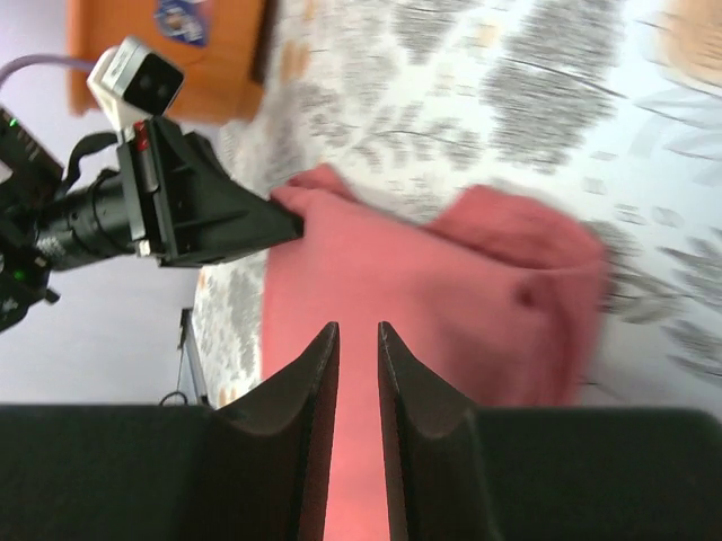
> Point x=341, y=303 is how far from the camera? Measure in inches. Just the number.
10.0
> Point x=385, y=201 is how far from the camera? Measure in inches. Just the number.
9.8
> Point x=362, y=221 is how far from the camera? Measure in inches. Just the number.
9.5
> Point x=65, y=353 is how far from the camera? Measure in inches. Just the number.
29.7
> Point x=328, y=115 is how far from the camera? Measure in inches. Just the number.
12.4
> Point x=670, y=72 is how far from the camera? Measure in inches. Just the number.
4.9
